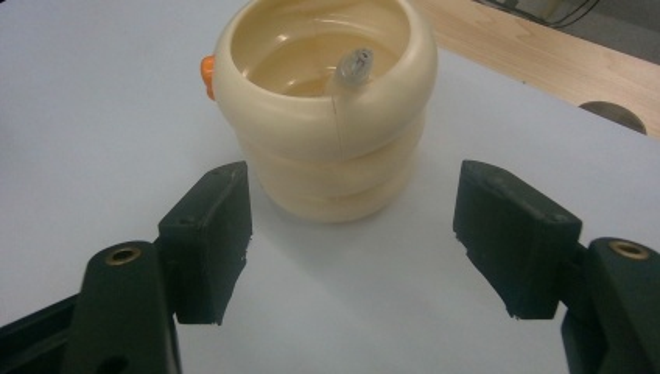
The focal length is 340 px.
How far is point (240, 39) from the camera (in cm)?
16.1
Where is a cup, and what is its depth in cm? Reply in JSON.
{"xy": [330, 117], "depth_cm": 13.0}
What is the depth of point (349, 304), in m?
0.184
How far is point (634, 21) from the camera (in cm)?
121.1
